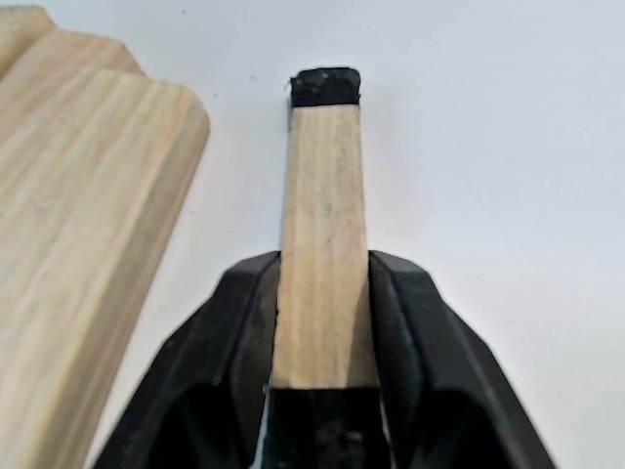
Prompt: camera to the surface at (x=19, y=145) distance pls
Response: 0.09 metres

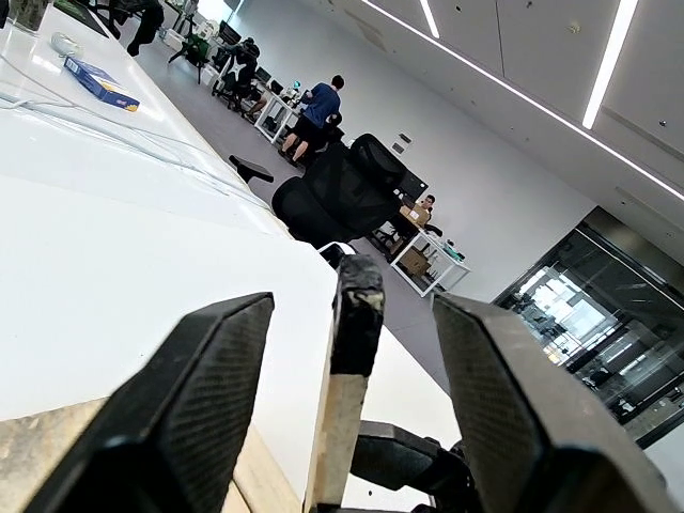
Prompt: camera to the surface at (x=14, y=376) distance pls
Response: 0.19 metres

